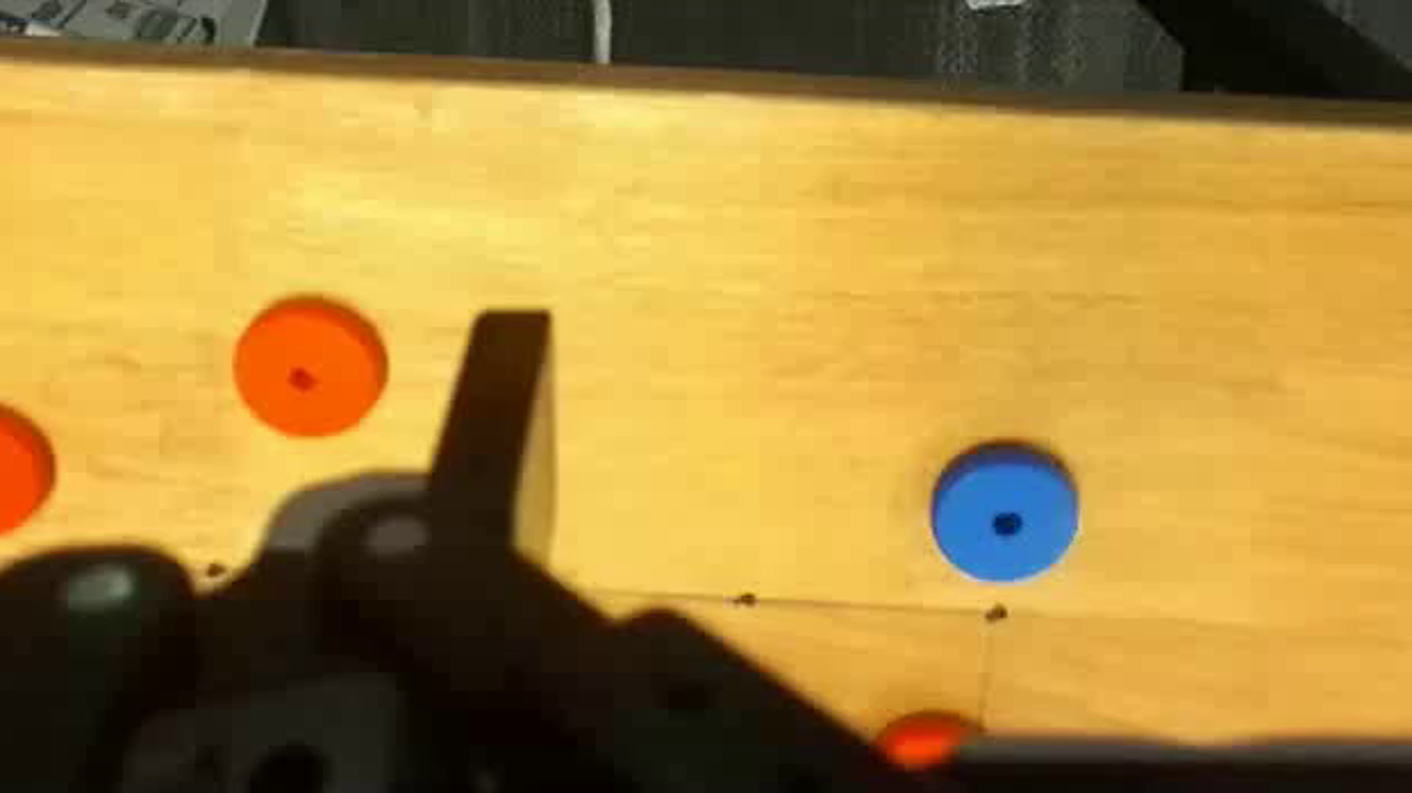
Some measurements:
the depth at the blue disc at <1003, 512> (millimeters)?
430 millimeters
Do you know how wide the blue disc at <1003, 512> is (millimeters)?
38 millimeters
